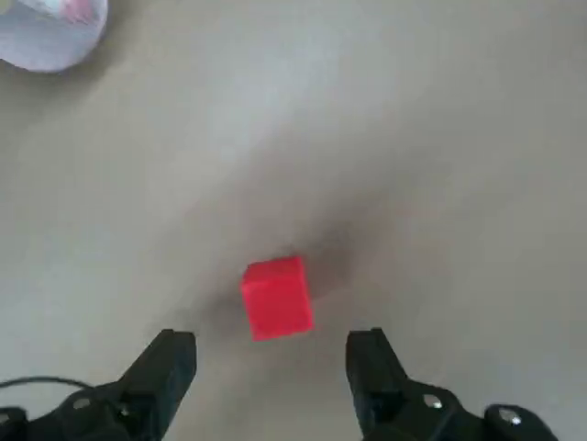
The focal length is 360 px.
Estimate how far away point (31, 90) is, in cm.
20.6
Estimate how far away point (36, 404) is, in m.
0.249
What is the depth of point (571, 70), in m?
0.206
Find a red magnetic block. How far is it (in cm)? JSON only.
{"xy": [276, 298], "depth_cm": 19.4}
